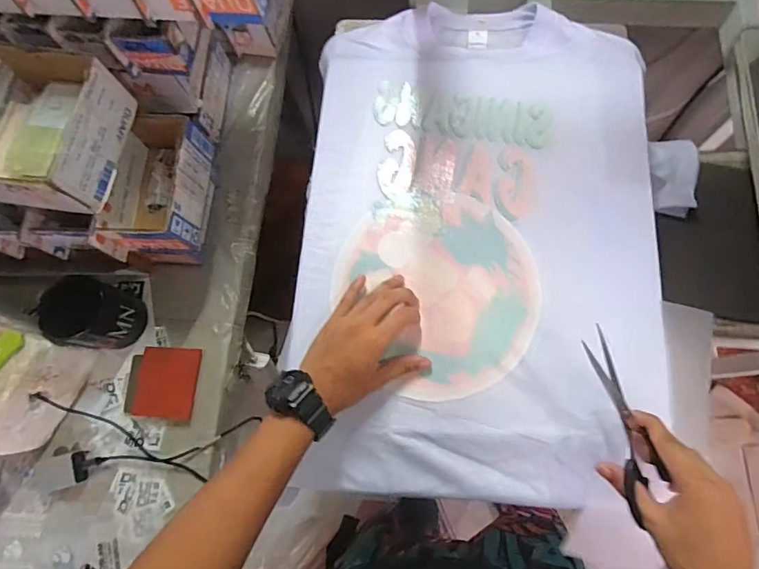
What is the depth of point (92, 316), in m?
0.559
